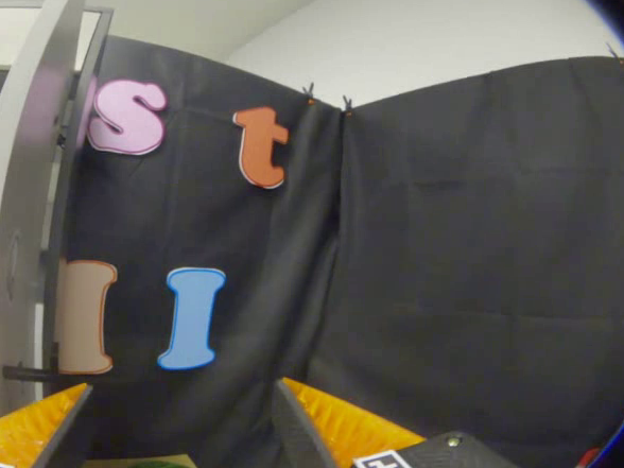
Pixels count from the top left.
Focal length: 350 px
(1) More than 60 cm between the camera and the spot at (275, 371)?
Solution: yep
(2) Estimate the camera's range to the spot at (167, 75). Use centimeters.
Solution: I'd say 77.9 cm.
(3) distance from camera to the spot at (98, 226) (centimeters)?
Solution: 64.9 cm, roughly.
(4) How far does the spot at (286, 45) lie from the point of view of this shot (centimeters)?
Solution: The depth is 160.8 cm.
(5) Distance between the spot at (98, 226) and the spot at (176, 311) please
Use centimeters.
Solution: It's about 30.9 cm.
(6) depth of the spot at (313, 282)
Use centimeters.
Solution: About 102.9 cm.
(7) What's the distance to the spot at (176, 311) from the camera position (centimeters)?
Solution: The spot at (176, 311) sits about 77.1 cm away.
